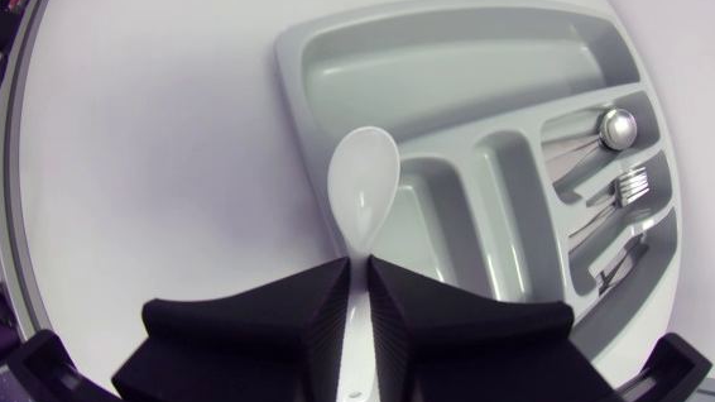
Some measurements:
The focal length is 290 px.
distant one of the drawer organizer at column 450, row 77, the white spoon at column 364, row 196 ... the drawer organizer
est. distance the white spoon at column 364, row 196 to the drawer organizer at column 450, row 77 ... 5 inches
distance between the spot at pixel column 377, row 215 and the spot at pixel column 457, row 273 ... 3 inches
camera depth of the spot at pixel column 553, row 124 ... 7 inches
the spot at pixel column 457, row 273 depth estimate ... 6 inches
